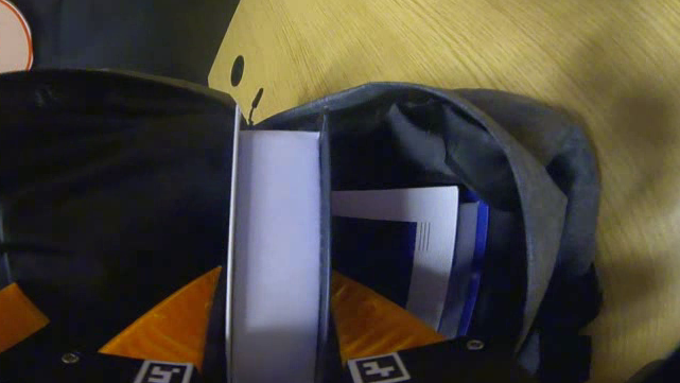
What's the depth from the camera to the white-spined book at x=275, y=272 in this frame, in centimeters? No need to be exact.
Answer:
About 11 centimeters.
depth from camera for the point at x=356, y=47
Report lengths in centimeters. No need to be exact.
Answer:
About 25 centimeters.
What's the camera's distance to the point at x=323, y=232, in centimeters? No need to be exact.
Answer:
About 12 centimeters.
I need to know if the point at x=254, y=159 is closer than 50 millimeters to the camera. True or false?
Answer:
False.
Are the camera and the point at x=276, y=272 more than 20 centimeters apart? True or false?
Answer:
False.
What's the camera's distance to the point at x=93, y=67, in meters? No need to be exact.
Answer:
About 0.44 meters.
